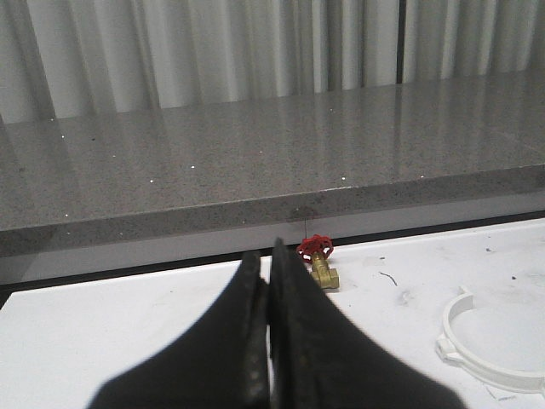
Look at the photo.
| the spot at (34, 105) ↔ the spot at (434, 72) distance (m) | 1.114 |
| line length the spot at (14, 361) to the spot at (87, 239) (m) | 0.167 |
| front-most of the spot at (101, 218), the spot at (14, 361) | spot at (14, 361) |
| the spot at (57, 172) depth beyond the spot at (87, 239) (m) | 0.164 |
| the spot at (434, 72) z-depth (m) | 1.222 |
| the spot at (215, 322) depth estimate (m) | 0.080 |
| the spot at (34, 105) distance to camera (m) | 1.119 |
